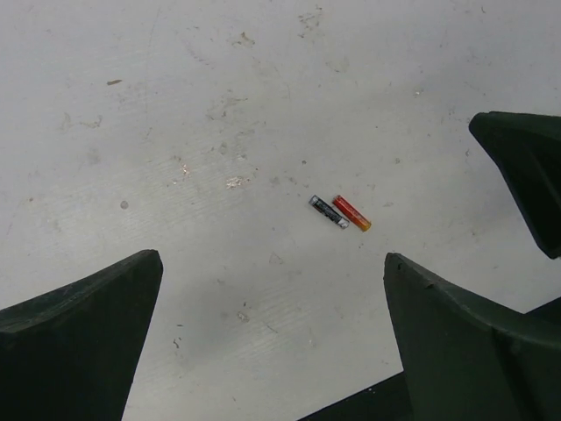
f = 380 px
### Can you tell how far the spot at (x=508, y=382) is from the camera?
65 millimetres.

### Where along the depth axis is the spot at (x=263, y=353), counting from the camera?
345 millimetres.

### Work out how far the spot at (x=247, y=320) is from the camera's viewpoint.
344 millimetres.

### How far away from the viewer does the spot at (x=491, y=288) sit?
381 millimetres.

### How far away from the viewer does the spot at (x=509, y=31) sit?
401 millimetres.

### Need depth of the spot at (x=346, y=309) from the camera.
358 millimetres.

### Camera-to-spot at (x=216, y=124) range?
350 millimetres.

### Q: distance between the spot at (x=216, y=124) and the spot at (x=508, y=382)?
321 millimetres.

